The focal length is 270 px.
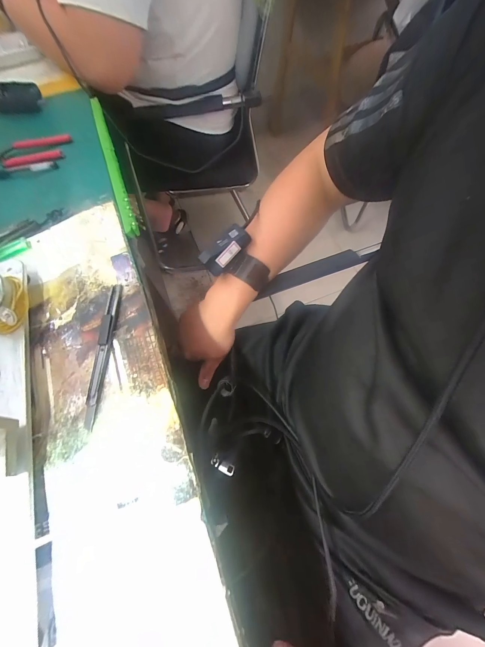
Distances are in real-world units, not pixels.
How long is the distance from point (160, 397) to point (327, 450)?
7.23 inches

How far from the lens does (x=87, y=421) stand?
0.244m

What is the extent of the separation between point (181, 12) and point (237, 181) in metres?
0.594

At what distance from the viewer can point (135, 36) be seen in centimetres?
47.3

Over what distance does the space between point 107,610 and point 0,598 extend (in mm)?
71

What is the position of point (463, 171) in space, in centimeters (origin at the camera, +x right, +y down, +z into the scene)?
(15.4, -10.5, 19.0)

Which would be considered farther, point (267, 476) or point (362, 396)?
point (267, 476)

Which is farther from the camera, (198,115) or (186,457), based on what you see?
(198,115)

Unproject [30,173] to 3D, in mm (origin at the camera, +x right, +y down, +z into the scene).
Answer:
(-305, -216, 394)

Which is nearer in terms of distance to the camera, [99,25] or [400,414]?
[400,414]

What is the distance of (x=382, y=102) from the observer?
0.841ft

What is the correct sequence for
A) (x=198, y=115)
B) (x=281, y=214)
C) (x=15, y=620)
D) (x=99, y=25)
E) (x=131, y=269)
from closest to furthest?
(x=15, y=620) → (x=131, y=269) → (x=281, y=214) → (x=99, y=25) → (x=198, y=115)

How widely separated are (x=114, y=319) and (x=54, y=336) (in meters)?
0.066

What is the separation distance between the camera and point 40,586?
0.196 m

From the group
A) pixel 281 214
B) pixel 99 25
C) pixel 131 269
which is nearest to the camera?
pixel 131 269

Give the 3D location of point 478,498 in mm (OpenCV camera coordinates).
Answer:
(158, 117, 183)

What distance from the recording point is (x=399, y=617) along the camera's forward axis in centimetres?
28.9

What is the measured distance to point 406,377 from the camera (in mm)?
209

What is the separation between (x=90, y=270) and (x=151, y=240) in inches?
31.78

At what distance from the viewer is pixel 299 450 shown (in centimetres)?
35.8

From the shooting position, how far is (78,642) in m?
0.187

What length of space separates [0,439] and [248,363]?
30.5 cm

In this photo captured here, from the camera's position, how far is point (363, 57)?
92.4cm
